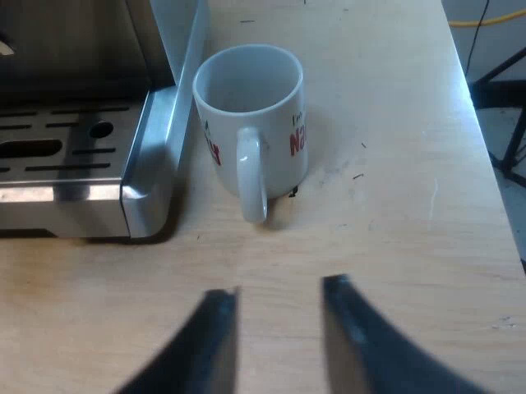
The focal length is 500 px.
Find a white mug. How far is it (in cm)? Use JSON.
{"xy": [251, 123], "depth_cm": 35.0}
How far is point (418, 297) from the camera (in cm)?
35.2
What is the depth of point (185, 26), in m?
0.48
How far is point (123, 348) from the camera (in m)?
0.35
